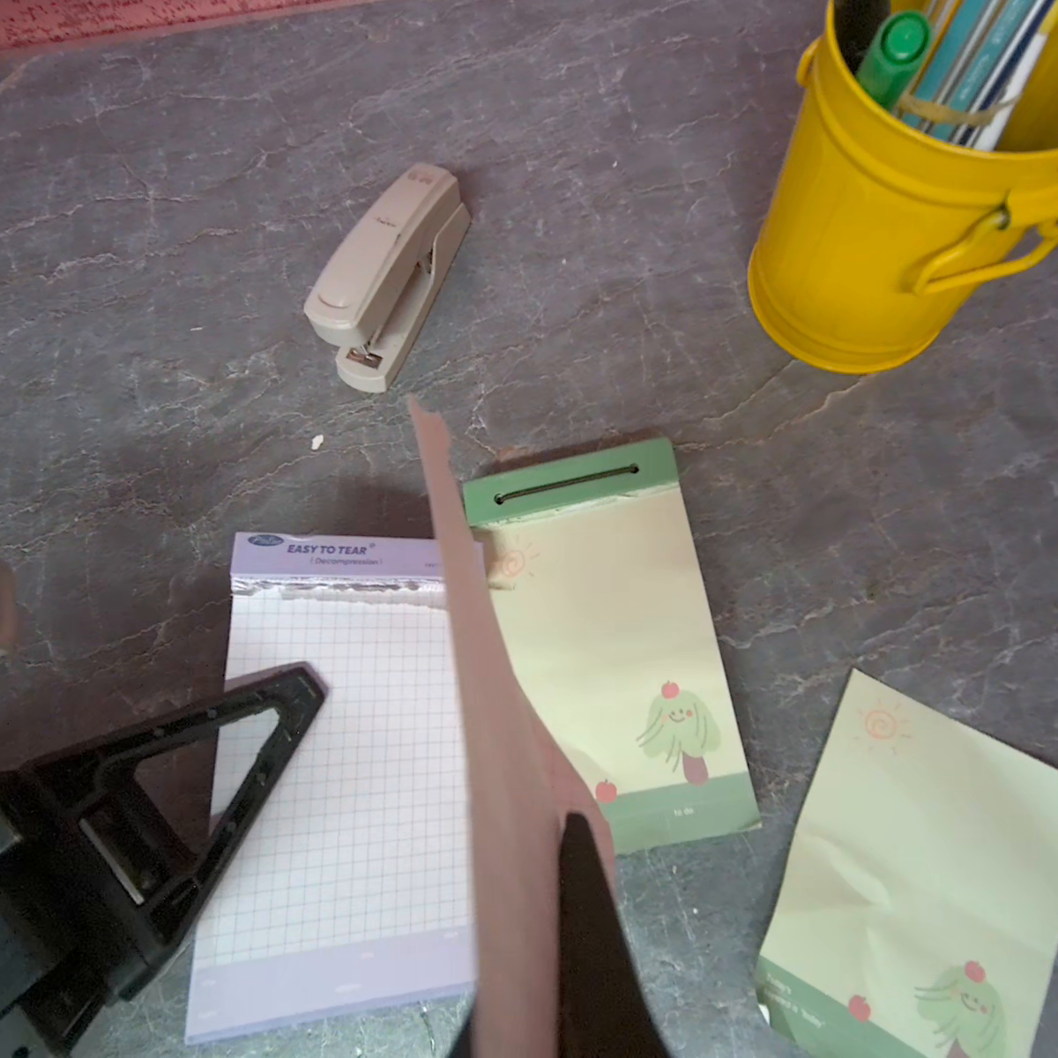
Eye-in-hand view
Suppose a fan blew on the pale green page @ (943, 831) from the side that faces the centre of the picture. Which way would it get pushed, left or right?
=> right
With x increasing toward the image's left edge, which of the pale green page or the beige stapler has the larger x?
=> the beige stapler
